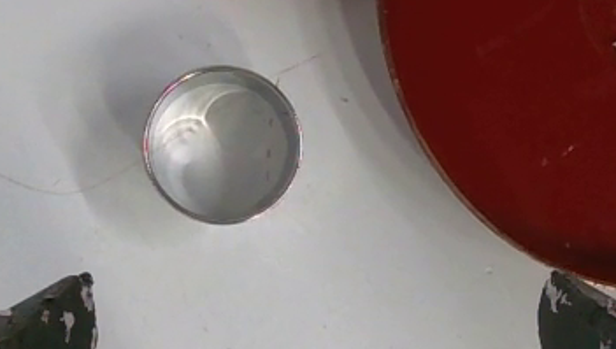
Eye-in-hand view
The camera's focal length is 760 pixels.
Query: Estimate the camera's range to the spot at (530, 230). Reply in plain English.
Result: Looks like 38.7 cm.
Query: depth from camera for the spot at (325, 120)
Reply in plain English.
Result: The camera is 37.9 cm from the spot at (325, 120).
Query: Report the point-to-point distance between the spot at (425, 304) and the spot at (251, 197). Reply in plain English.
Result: Roughly 10.4 cm in a straight line.
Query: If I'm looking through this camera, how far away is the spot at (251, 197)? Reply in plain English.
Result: Looks like 37.0 cm.
